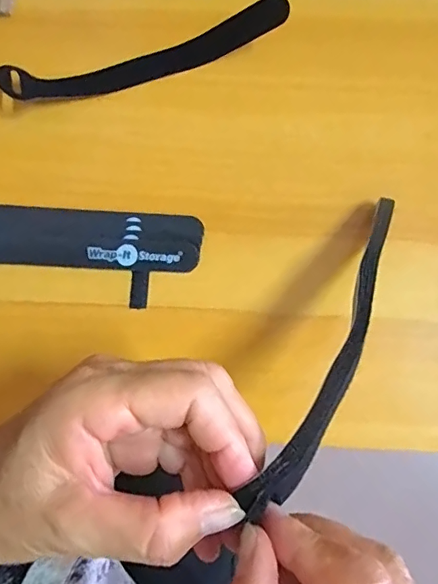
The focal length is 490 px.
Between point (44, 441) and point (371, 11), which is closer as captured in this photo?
point (44, 441)

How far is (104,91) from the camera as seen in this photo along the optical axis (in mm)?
322

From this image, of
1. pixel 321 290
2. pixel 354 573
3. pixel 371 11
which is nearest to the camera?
pixel 354 573

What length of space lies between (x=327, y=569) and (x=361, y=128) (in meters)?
0.26

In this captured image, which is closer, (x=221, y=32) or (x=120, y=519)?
(x=120, y=519)

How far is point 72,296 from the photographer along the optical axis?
310 millimetres

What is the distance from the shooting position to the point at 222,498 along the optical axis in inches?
7.24

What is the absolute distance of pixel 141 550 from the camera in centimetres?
17.4

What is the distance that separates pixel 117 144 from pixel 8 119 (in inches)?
3.03

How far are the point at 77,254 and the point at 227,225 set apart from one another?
0.10 m

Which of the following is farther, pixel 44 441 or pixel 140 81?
pixel 140 81

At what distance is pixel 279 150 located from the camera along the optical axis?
322 mm

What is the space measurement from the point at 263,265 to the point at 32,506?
0.18 metres

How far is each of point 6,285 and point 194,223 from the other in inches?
4.83

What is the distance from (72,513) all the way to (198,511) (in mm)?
43

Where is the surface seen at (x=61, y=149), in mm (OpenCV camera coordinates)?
(-103, -94, 318)

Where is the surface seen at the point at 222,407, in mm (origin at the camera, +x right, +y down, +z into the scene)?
(1, 41, 183)

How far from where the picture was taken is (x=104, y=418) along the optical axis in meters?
0.18

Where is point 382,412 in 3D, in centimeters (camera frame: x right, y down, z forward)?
(9.7, 7.0, 30.0)

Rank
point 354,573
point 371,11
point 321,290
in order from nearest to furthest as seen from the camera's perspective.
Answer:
point 354,573 → point 321,290 → point 371,11

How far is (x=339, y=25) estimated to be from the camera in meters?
0.33

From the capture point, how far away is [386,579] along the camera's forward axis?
6.32 inches

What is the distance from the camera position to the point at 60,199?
31.3cm
